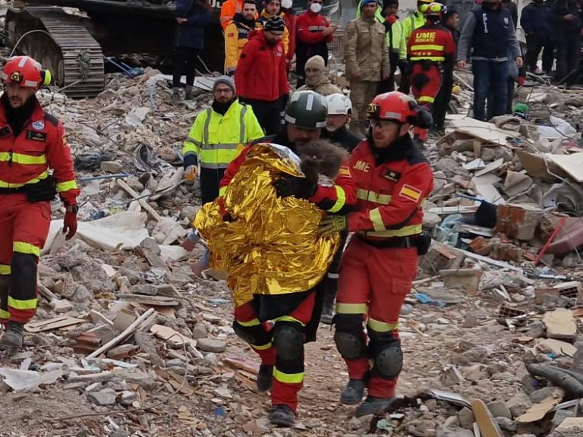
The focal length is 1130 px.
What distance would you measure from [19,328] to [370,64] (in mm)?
8552

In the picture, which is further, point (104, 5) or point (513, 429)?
point (104, 5)

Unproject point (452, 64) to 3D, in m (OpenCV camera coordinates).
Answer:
(2.20, -2.10, 15.32)

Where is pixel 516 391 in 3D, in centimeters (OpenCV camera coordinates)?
(151, 116, 752)

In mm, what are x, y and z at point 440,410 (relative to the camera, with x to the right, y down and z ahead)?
(897, 1157, 6771)

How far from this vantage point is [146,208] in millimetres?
12202

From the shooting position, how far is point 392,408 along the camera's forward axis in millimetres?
6808

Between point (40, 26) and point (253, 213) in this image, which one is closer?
point (253, 213)

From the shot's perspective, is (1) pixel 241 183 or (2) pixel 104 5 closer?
(1) pixel 241 183

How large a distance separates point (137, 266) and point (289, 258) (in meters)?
4.06

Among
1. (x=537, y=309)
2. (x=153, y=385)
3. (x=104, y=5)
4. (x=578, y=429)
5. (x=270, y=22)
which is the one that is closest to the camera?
(x=578, y=429)

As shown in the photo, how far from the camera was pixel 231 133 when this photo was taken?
1033 cm

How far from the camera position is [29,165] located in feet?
23.7

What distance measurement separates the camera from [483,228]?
1208 centimetres

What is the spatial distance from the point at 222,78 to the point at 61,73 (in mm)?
7694

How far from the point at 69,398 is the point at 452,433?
2.20 m

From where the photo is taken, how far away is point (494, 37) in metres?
15.2

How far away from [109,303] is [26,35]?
1147cm

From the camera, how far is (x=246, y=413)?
22.3ft

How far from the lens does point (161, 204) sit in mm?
12621

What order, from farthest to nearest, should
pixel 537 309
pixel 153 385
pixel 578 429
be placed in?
1. pixel 537 309
2. pixel 153 385
3. pixel 578 429

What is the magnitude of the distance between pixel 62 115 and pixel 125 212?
13.8 feet

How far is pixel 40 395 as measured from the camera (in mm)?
6530
